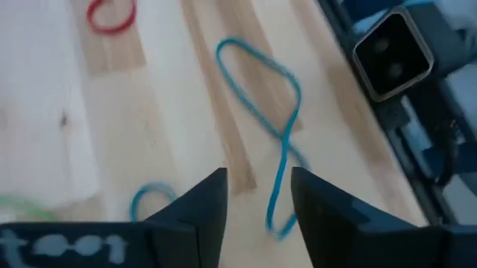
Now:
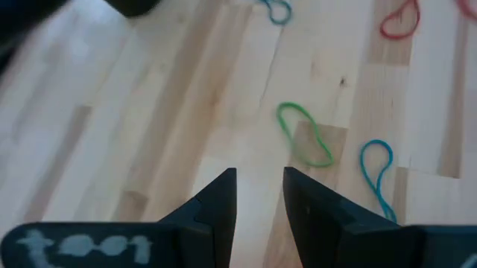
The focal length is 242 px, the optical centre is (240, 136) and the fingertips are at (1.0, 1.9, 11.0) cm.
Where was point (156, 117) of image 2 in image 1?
out of view
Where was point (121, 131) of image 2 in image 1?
out of view
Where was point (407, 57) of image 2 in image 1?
[140, 54]
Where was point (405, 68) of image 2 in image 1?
[143, 70]
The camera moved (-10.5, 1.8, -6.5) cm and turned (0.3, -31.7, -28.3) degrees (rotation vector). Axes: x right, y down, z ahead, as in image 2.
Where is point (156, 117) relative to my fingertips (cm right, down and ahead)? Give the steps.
Match in image 1: out of view, so can't triangulate
Depth by eye ~ 28.9 cm
Right of the camera = (x - centre x) * depth / focal length = (156 - 240) * 28.9 / 242 = -10.0 cm
Down from the camera = (y - centre y) * depth / focal length = (117 - 136) * 28.9 / 242 = -2.3 cm
Offset = (right, down, depth) - fingertips = (-10.0, -2.3, 28.9) - (1.0, 1.9, 11.0) = (-11.0, -4.2, 17.9) cm
Would closing now pinch that exact spot? no
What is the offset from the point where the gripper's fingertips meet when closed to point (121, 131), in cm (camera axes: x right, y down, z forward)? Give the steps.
Match in image 1: out of view, so can't triangulate
Depth by eye ~ 29.6 cm
Right of the camera = (x - centre x) * depth / focal length = (121 - 240) * 29.6 / 242 = -14.6 cm
Down from the camera = (y - centre y) * depth / focal length = (131 - 136) * 29.6 / 242 = -0.6 cm
Offset = (right, down, depth) - fingertips = (-14.6, -0.6, 29.6) - (1.0, 1.9, 11.0) = (-15.6, -2.5, 18.6) cm
Would closing now pinch that exact spot? no
